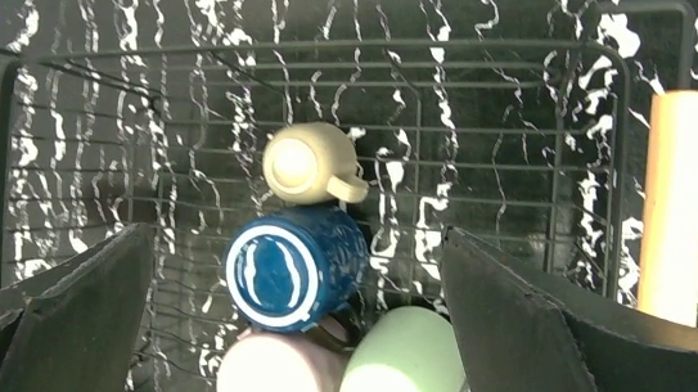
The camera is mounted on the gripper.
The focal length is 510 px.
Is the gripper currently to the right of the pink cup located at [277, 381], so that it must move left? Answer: Yes
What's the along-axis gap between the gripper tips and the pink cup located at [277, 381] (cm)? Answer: Roughly 3.4 centimetres
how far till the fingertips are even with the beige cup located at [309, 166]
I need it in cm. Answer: Roughly 16.2 centimetres
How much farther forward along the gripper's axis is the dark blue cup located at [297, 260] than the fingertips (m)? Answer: Roughly 0.095 metres
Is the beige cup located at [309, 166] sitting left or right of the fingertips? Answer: Right
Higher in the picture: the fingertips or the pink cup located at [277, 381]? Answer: The fingertips
